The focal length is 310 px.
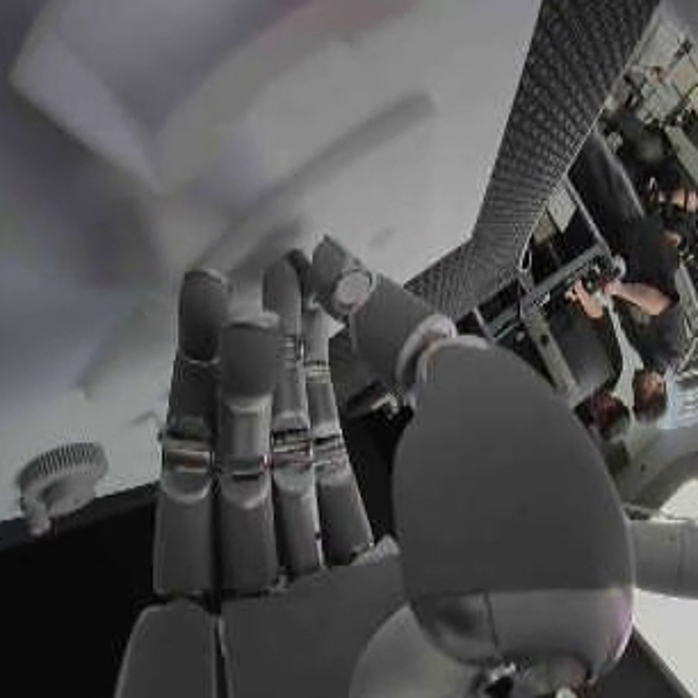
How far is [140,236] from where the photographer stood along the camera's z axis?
81 millimetres

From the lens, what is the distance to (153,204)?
76 millimetres

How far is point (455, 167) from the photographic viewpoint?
14.5 centimetres

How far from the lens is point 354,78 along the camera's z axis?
7.8 cm

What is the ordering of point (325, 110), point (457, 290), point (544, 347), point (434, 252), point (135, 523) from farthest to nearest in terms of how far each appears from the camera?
point (544, 347) → point (135, 523) → point (457, 290) → point (434, 252) → point (325, 110)

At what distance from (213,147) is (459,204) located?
0.159 m

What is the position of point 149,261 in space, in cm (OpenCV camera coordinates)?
(-6.7, -2.4, 9.1)

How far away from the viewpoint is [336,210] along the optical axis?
130 mm

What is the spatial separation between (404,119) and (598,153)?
1670 millimetres

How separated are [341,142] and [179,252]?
0.204 ft

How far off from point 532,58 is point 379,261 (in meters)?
0.129

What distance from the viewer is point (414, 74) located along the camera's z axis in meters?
0.085

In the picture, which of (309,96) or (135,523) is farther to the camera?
(135,523)

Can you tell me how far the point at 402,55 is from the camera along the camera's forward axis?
0.077 m

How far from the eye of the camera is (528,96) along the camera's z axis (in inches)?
5.04

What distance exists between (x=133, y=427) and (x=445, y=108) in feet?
0.730

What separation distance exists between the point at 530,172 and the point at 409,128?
16.4 centimetres

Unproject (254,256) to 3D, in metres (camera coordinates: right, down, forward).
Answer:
(-0.040, -0.031, 0.125)

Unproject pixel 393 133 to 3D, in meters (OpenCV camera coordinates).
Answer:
(0.015, -0.065, 0.105)

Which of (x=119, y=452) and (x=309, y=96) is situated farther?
(x=119, y=452)

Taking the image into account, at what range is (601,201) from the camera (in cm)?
111.3

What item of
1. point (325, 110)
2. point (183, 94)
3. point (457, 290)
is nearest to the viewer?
point (183, 94)

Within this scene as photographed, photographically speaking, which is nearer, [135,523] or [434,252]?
[434,252]
